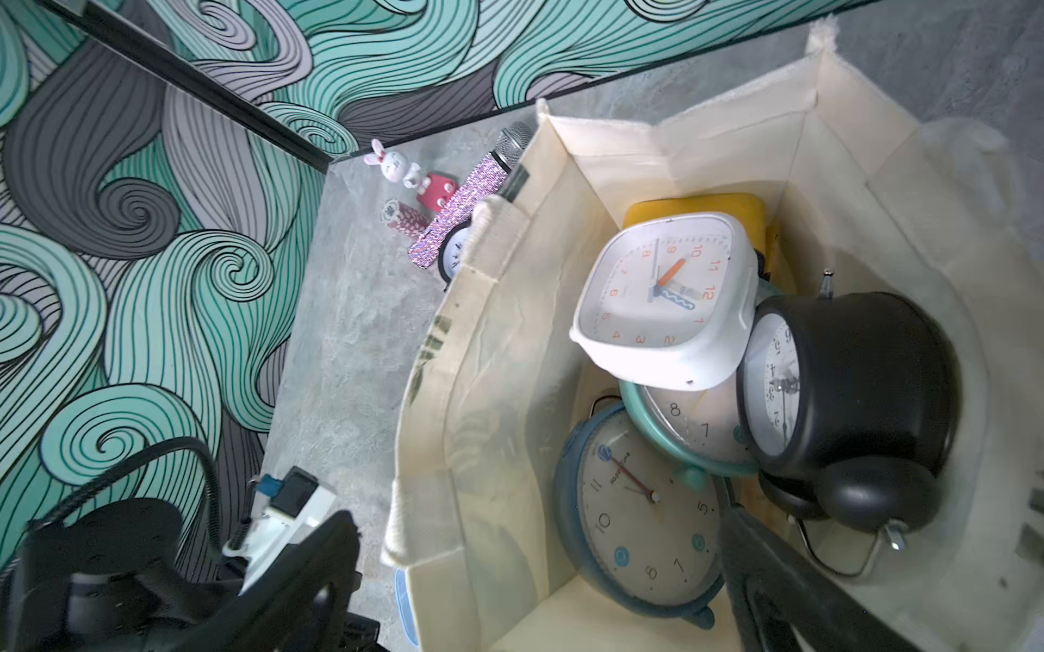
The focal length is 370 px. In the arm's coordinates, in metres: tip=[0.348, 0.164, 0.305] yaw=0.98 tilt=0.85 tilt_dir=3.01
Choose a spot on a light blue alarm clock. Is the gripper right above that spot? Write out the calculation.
Light blue alarm clock: pixel (636, 521)
Where the gripper would land: (651, 471)
Offset right in the picture ≈ -0.009 m
Offset up in the picture ≈ -0.028 m
Picture right, in the arm's axes = (cos(yaw), sin(yaw)) = (cos(0.98), sin(0.98)) = (0.557, 0.830)
Picture up, in the arm's axes = (-sin(yaw), cos(yaw)) = (-0.830, 0.557)
Move = offset right × picture right + offset up × picture up = -0.009 × (0.557, 0.830) + (-0.028) × (-0.830, 0.557) = (0.018, -0.023) m
Goal = tip + move = (0.348, 0.164) + (0.018, -0.023) = (0.366, 0.141) m
Length of the move = √(0.018² + (-0.023)²) = 0.029 m
Lined up (within 0.02 m)? 0.029 ≥ 0.02, so no
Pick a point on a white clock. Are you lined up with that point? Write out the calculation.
White clock: pixel (665, 308)
Where the gripper would land: (651, 471)
Offset right in the picture ≈ 0.025 m
Offset up in the picture ≈ 0.084 m
Picture right, in the arm's axes = (cos(yaw), sin(yaw)) = (cos(0.98), sin(0.98)) = (0.557, 0.830)
Picture up, in the arm's axes = (-sin(yaw), cos(yaw)) = (-0.830, 0.557)
Move = offset right × picture right + offset up × picture up = 0.025 × (0.557, 0.830) + 0.084 × (-0.830, 0.557) = (-0.056, 0.068) m
Goal = tip + move = (0.348, 0.164) + (-0.056, 0.068) = (0.292, 0.232) m
Length of the move = √((-0.056)² + 0.068²) = 0.088 m
Lined up (within 0.02 m)? 0.088 ≥ 0.02, so no
